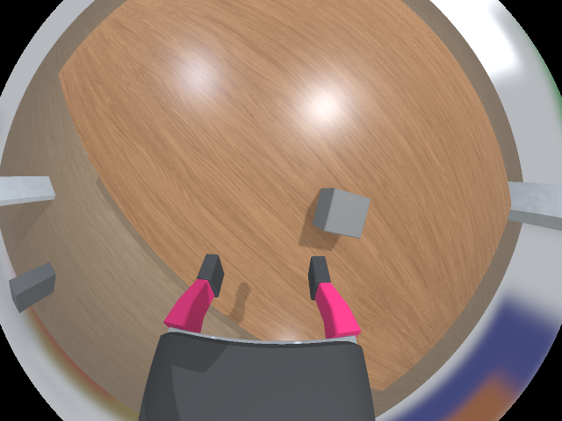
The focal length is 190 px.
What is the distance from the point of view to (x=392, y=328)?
31.2 centimetres

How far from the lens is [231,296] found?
0.26 m

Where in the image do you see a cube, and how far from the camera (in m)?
(341,212), 0.211 m

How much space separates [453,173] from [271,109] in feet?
1.32

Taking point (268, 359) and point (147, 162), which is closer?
point (268, 359)

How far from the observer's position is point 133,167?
222mm

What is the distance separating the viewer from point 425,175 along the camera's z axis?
278mm

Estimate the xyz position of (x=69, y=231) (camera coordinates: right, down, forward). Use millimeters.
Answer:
(-1848, 188, 886)

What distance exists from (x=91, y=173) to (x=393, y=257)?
176.3 centimetres

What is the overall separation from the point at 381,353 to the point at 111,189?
660 millimetres

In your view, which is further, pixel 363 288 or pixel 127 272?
pixel 127 272

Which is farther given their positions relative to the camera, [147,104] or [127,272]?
[127,272]

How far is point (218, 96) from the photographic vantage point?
0.23 metres

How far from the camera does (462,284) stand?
13.29 inches

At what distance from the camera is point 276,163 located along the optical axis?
247mm

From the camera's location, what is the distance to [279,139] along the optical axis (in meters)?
0.24

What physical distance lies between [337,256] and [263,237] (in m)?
0.12

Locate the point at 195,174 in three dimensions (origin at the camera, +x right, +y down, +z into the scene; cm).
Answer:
(-11.7, -4.9, 23.6)
